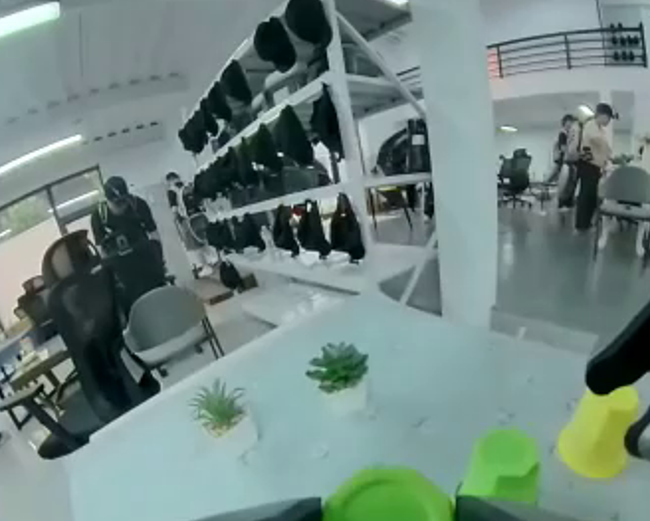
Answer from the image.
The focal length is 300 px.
Which is farther out, point [621, 199] or point [629, 302]?
point [621, 199]
Estimate the distance from the camera to point [433, 317]. Give it in metres.
0.53
What's the z-distance of point [335, 393] from the camera? Give it in metres.
0.31
Does point [171, 137] appear closer to the camera than point [363, 280] in this picture?
no
dist point [314, 220] to point [433, 317]? Give it in metres.
0.93
